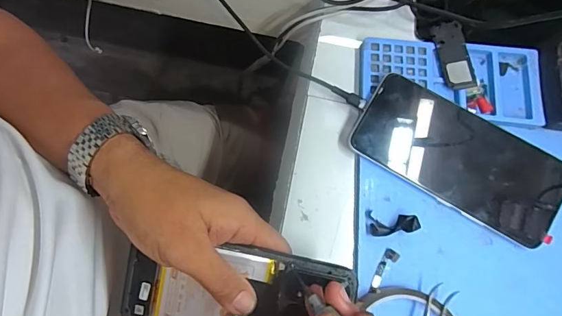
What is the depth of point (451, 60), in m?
0.343
